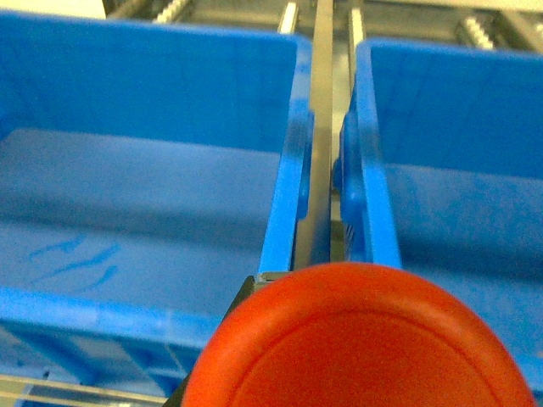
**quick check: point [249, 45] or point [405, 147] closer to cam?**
point [249, 45]

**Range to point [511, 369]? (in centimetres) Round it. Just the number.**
6

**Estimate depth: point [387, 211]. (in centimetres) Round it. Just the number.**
20

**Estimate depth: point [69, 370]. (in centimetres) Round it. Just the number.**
24

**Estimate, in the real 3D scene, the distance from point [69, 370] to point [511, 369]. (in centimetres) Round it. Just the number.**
27

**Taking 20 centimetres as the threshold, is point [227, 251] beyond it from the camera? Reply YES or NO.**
YES

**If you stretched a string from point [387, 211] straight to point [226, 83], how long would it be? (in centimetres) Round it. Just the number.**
27

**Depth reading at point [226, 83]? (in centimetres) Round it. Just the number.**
39

